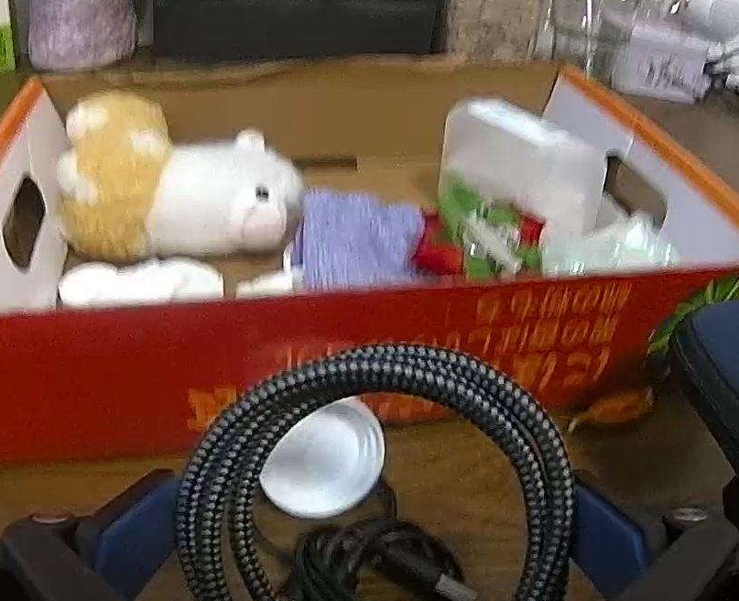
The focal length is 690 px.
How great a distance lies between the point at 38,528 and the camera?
0.091 meters

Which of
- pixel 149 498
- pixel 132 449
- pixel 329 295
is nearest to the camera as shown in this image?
pixel 149 498

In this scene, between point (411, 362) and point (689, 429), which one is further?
point (689, 429)

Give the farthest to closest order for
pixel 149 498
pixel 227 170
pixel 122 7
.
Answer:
1. pixel 122 7
2. pixel 227 170
3. pixel 149 498

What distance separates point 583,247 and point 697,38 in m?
0.522

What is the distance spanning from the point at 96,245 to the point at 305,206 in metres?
0.104

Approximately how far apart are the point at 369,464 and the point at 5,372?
0.397ft

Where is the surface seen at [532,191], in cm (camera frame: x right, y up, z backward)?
(7.8, 5.2, -32.0)

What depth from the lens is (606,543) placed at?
0.370 feet

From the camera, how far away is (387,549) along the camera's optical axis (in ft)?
0.634

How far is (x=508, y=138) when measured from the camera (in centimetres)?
33.1

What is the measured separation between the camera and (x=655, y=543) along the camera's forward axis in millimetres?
101

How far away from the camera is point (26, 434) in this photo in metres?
0.212

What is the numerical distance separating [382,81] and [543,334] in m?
0.228

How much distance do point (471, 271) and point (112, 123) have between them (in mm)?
191

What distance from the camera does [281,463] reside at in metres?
0.215

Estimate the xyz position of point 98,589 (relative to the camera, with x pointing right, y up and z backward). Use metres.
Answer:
(-0.034, -0.036, -0.075)

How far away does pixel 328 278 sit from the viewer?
0.950ft

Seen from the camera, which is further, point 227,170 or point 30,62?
point 30,62

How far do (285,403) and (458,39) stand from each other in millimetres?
570

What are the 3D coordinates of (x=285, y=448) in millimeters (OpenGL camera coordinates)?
(-27, -48, -218)

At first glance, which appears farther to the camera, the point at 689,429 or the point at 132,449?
the point at 689,429

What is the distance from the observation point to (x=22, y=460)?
0.724ft
